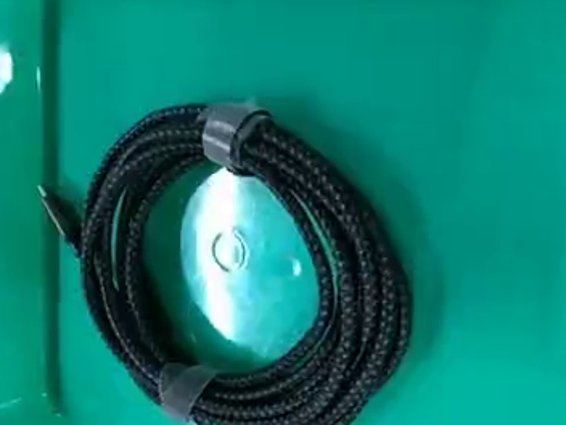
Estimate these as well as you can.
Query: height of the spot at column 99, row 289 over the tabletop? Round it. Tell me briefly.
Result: Its height is 0.02 m.
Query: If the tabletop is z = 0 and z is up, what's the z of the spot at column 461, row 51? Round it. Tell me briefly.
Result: It's 0.00 m up.
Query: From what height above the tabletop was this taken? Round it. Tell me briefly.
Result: The camera is at 0.19 m.
